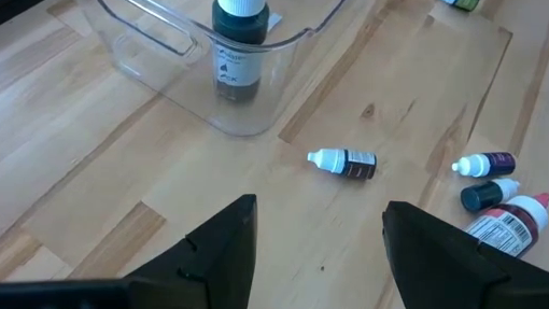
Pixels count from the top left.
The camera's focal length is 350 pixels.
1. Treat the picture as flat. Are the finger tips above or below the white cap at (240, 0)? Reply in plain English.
The finger tips appear below the white cap at (240, 0) in the picture.
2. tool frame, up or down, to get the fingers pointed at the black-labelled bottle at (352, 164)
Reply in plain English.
To aim directly at the black-labelled bottle at (352, 164), the end effector must shift, in its own frame, down.
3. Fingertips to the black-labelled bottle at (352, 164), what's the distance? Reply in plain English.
The separation between the fingertips and the black-labelled bottle at (352, 164) measures 14.2 centimeters.
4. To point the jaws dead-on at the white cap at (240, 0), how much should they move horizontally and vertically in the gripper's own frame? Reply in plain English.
Aligning the claw with the white cap at (240, 0) in the end effector's frame takes 3.9 centimeters to the left and 6.8 centimeters up.
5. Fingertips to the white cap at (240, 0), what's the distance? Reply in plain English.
The separation between the fingertips and the white cap at (240, 0) measures 13.8 centimeters.
